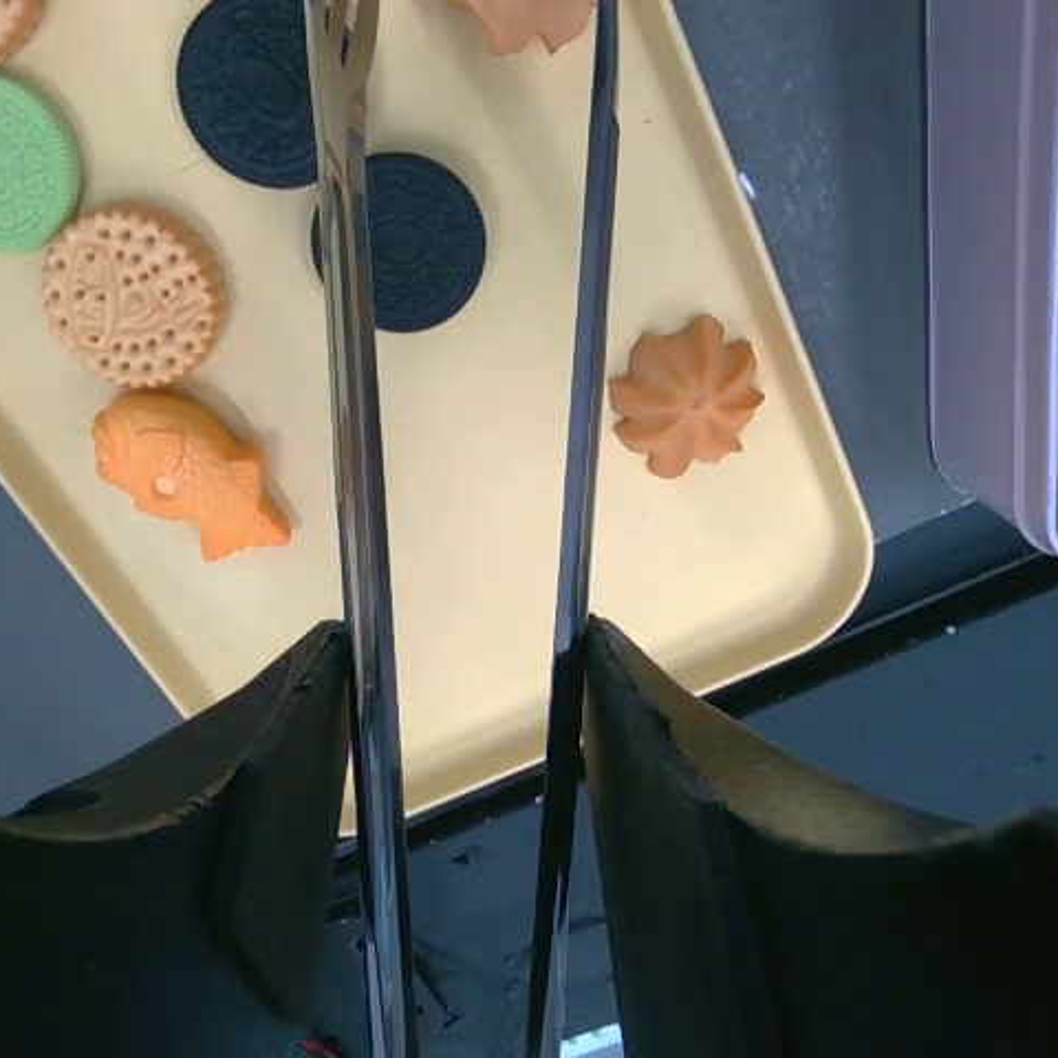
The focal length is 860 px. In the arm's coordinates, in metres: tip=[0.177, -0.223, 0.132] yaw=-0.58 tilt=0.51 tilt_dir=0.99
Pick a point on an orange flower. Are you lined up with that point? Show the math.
Orange flower: at (686, 395)
Where the gripper would land: (469, 457)
Error right in the picture ≈ 0.060 m
Error up in the picture ≈ 0.021 m
Picture right, in the arm's axes = (cos(yaw), sin(yaw)) = (cos(-0.58), sin(-0.58)) = (0.836, -0.548)
Picture up, in the arm's axes = (-sin(yaw), cos(yaw)) = (0.548, 0.836)
Move = error right · picture right + error up · picture up = 0.060 · (0.836, -0.548) + 0.021 · (0.548, 0.836) = (0.062, -0.015) m
Goal = tip + move = (0.177, -0.223) + (0.062, -0.015) = (0.239, -0.238) m
Length of the move = √(0.062² + (-0.015)²) = 0.064 m
Lined up (within 0.02 m)? 0.064 ≥ 0.02, so no
